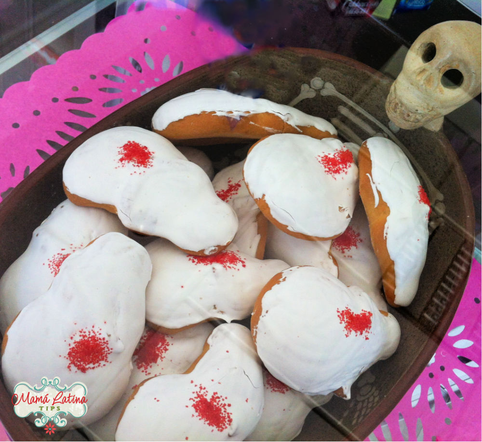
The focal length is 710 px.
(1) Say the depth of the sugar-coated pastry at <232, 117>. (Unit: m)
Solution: approx. 0.482m
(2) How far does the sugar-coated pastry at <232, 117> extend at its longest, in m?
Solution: approx. 0.125m
